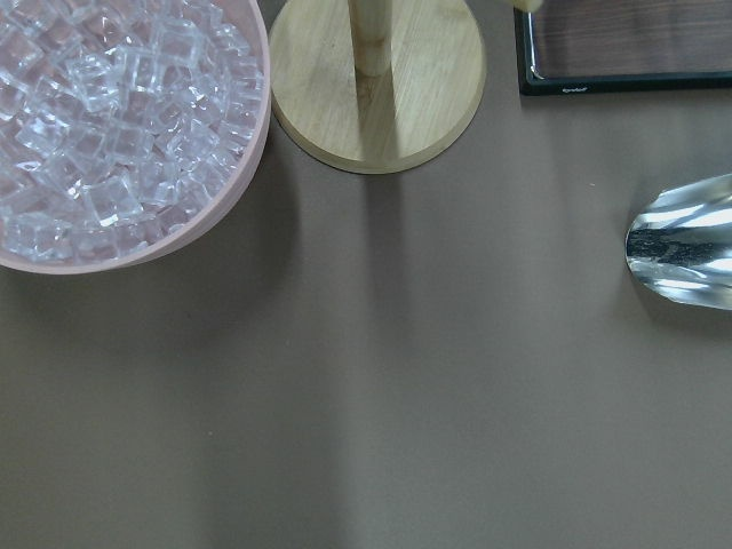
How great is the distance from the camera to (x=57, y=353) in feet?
1.15

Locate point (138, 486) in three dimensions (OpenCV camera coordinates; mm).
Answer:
(-147, 138, 340)

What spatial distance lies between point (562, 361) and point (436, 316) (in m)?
0.09

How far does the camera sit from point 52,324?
35.2 cm

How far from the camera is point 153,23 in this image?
312 mm

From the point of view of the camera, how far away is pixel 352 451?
1.115 ft

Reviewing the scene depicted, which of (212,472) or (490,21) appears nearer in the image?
(212,472)

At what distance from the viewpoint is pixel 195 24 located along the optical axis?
31.0 centimetres

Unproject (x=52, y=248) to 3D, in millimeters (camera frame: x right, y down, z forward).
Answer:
(-166, -13, 278)

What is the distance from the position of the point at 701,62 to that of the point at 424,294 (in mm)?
245

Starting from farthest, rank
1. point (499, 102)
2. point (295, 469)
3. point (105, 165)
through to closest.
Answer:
point (499, 102) > point (295, 469) > point (105, 165)

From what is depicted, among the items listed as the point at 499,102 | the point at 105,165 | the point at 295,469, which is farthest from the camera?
the point at 499,102

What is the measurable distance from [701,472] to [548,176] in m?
0.21

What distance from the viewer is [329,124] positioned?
0.35m

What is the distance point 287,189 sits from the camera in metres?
0.36

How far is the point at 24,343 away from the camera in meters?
0.35

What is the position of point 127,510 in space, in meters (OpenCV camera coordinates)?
(-0.154, 0.152, 0.338)

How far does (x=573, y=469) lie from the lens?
1.101ft

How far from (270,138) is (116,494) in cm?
25.5

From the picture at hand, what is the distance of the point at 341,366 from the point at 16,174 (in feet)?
0.74

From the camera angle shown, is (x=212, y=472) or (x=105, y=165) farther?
(x=212, y=472)

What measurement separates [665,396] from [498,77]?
239mm

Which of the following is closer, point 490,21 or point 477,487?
point 477,487
